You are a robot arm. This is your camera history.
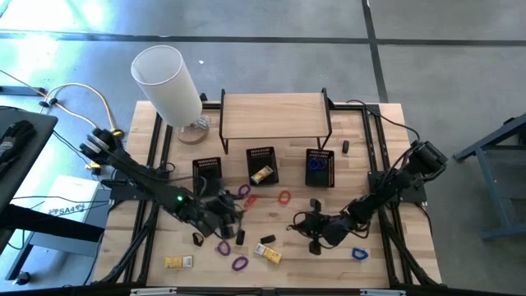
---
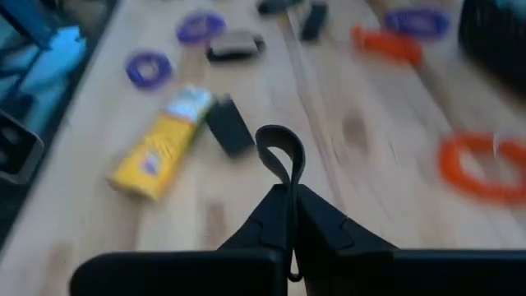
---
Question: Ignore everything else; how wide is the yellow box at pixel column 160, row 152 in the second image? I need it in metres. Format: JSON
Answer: {"answer_m": 0.033}

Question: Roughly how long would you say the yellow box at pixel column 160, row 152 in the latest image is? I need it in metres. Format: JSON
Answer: {"answer_m": 0.097}

